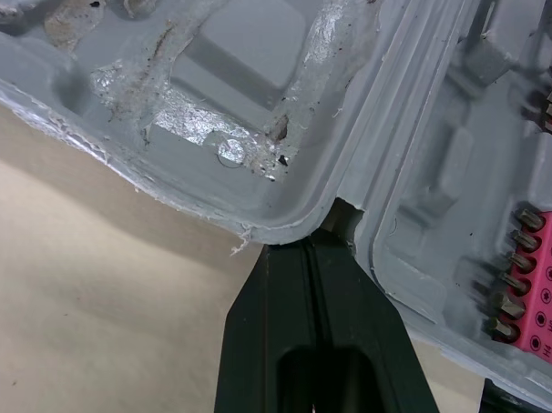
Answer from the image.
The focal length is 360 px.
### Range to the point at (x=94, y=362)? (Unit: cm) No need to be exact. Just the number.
9

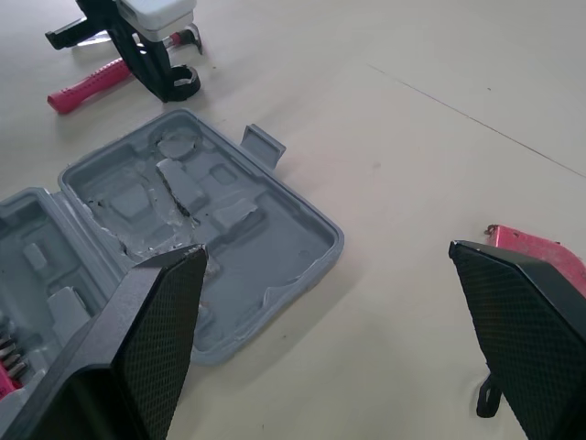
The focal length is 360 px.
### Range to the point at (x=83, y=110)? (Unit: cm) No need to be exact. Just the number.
36

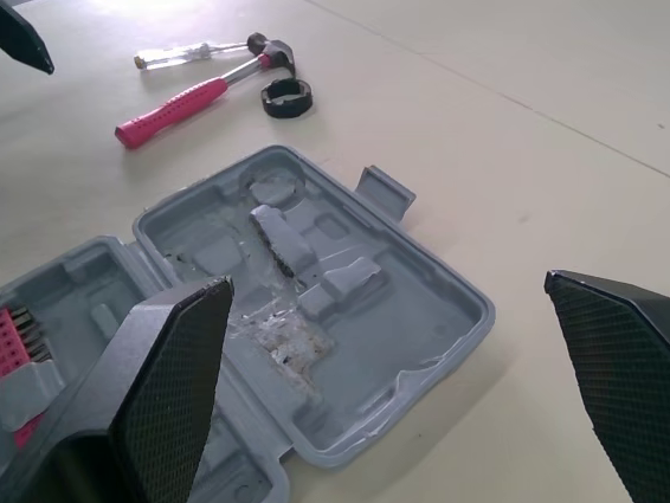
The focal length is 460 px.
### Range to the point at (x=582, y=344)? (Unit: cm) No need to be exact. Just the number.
9

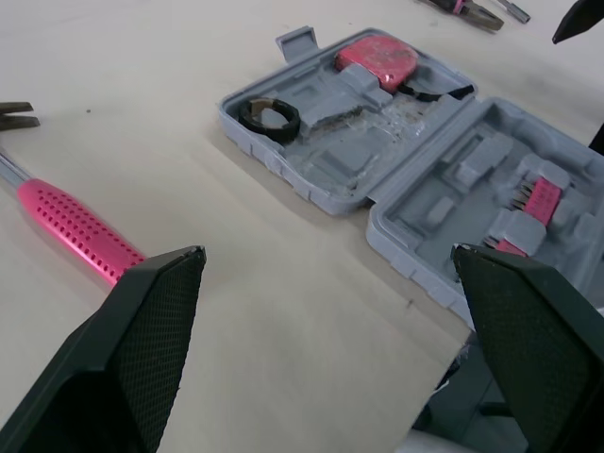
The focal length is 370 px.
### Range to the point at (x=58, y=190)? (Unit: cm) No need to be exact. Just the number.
20

